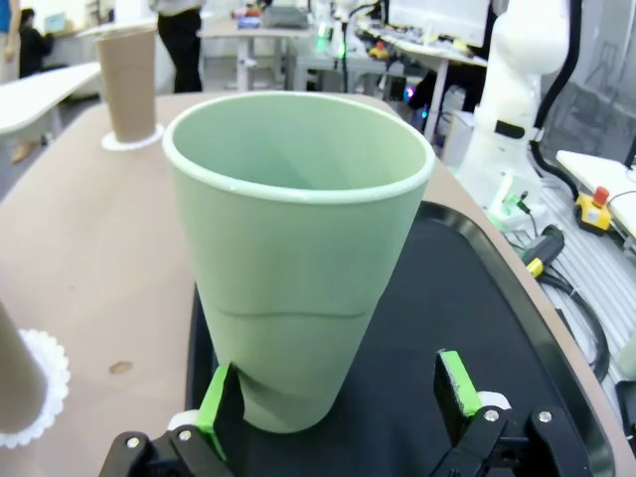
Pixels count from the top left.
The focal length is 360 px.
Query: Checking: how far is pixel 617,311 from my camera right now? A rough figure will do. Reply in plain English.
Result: It's roughly 19 in from the lens.
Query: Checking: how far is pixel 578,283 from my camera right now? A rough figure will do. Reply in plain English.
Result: It's roughly 21 in from the lens.
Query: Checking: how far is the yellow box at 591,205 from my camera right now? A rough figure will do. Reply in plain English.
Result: It's roughly 25 in from the lens.
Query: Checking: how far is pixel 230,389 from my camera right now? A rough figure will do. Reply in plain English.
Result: It's roughly 5 in from the lens.
